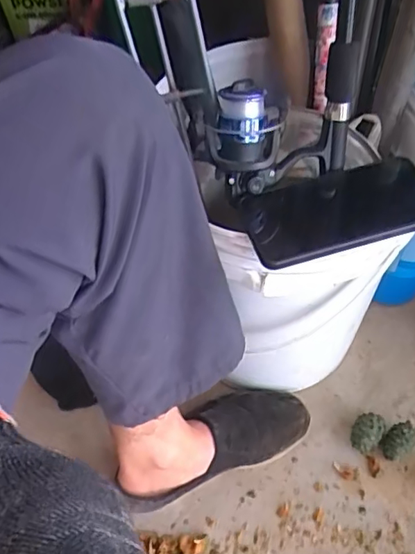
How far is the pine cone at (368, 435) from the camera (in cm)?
70.3
